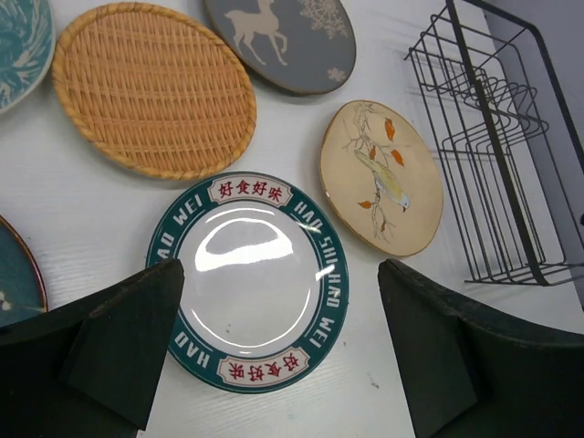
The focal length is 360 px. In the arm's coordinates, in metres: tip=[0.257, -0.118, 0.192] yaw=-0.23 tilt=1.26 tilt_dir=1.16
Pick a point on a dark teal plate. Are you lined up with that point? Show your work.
Dark teal plate: pixel (23, 296)
Where the gripper would land if lowered straight down: (181, 304)
Error right in the image ≈ -0.110 m
Error up in the image ≈ -0.001 m
Image right, in the arm's axes = (cos(yaw), sin(yaw)) = (cos(-0.23), sin(-0.23)) = (0.974, -0.228)
Image up, in the arm's axes = (-sin(yaw), cos(yaw)) = (0.228, 0.974)
Move = error right × image right + error up × image up = -0.110 × (0.974, -0.228) + (-0.001) × (0.228, 0.974) = (-0.107, 0.024) m
Target = tip + move = (0.257, -0.118) + (-0.107, 0.024) = (0.150, -0.094) m
Distance to move = √((-0.107)² + 0.024²) = 0.110 m
Lined up (within 0.02 m)? 0.110 ≥ 0.02, so no
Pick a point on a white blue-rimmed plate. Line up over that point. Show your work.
White blue-rimmed plate: pixel (260, 318)
Where the gripper would land if lowered straight down: (181, 304)
Error right in the image ≈ 0.074 m
Error up in the image ≈ -0.008 m
Image right, in the arm's axes = (cos(yaw), sin(yaw)) = (cos(-0.23), sin(-0.23)) = (0.974, -0.228)
Image up, in the arm's axes = (-sin(yaw), cos(yaw)) = (0.228, 0.974)
Move = error right × image right + error up × image up = 0.074 × (0.974, -0.228) + (-0.008) × (0.228, 0.974) = (0.070, -0.025) m
Target = tip + move = (0.257, -0.118) + (0.070, -0.025) = (0.327, -0.143) m
Distance to move = √(0.070² + (-0.025)²) = 0.074 m
Lined up already (within 0.02 m)? 0.074 ≥ 0.02, so no
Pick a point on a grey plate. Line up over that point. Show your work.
Grey plate: pixel (297, 43)
Where the gripper would land if lowered straight down: (181, 304)
Error right in the image ≈ 0.105 m
Error up in the image ≈ 0.322 m
Image right, in the arm's axes = (cos(yaw), sin(yaw)) = (cos(-0.23), sin(-0.23)) = (0.974, -0.228)
Image up, in the arm's axes = (-sin(yaw), cos(yaw)) = (0.228, 0.974)
Move = error right × image right + error up × image up = 0.105 × (0.974, -0.228) + 0.322 × (0.228, 0.974) = (0.176, 0.290) m
Target = tip + move = (0.257, -0.118) + (0.176, 0.290) = (0.433, 0.172) m
Distance to move = √(0.176² + 0.290²) = 0.339 m
Lined up already (within 0.02 m)? 0.339 ≥ 0.02, so no
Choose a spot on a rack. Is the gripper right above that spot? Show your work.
Rack: pixel (499, 145)
Where the gripper would land if lowered straight down: (181, 304)
Error right in the image ≈ 0.330 m
Error up in the image ≈ 0.193 m
Image right, in the arm's axes = (cos(yaw), sin(yaw)) = (cos(-0.23), sin(-0.23)) = (0.974, -0.228)
Image up, in the arm's axes = (-sin(yaw), cos(yaw)) = (0.228, 0.974)
Move = error right × image right + error up × image up = 0.330 × (0.974, -0.228) + 0.193 × (0.228, 0.974) = (0.365, 0.113) m
Target = tip + move = (0.257, -0.118) + (0.365, 0.113) = (0.622, -0.005) m
Distance to move = √(0.365² + 0.113²) = 0.382 m
Lined up (within 0.02 m)? 0.382 ≥ 0.02, so no
